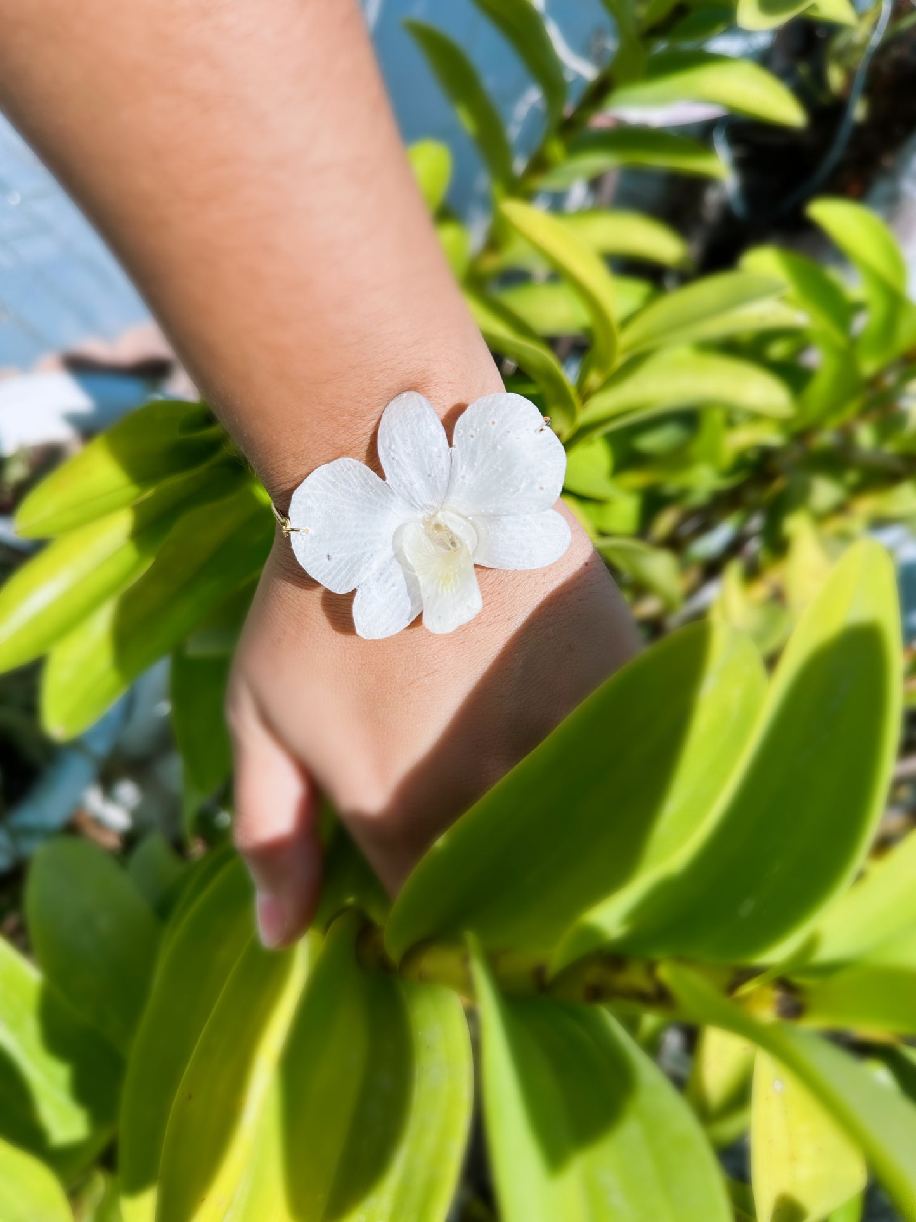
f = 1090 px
measured depth of the yellow-green leaf at <118, 467>: 290 mm
depth order the spot at pixel <66, 585> vs the orchid petal at <345, 523> - farther: The spot at pixel <66, 585>
true distance the yellow-green leaf at <118, 467> to the green leaf at <795, 784>: 188 mm
the green leaf at <795, 784> or the orchid bracelet farther away: The orchid bracelet
the spot at pixel <376, 491> camera range: 244 mm
the spot at pixel <433, 888> distance from lens: 229 mm
